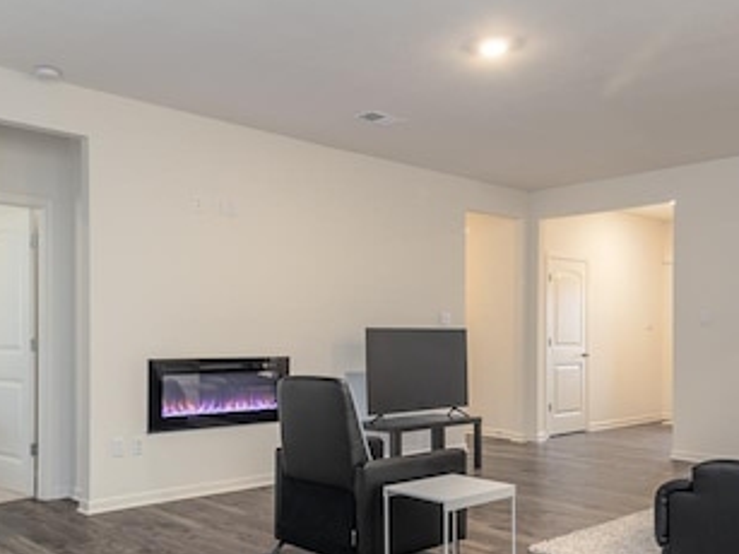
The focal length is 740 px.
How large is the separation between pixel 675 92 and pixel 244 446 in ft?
12.7

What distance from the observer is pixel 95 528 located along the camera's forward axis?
4305mm

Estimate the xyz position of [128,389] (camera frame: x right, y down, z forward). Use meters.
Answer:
(-1.64, 0.77, 4.94)

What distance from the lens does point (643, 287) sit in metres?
9.98

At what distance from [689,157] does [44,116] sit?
5.22 m

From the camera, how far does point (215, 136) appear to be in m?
5.57

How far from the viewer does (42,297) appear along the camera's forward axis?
5.18 meters

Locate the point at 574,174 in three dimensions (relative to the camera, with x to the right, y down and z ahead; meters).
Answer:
(1.98, -0.96, 7.40)

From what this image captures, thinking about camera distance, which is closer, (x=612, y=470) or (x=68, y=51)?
(x=68, y=51)

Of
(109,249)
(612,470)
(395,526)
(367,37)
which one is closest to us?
(395,526)

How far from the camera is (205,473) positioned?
5305 mm

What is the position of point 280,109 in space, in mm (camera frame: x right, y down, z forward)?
(-624, -1137, 5275)

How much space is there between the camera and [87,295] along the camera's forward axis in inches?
191

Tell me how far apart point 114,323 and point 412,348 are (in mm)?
2435

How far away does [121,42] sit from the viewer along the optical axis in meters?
4.10

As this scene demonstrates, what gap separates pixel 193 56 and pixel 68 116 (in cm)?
108

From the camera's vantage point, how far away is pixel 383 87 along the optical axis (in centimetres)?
480

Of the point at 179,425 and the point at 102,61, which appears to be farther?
the point at 179,425

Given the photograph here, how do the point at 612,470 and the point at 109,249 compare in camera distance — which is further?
the point at 612,470

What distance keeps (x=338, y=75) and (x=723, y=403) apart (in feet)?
14.9

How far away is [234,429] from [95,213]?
6.11ft

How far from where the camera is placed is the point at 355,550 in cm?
323

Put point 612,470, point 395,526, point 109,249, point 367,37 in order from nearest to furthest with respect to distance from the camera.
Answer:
point 395,526
point 367,37
point 109,249
point 612,470
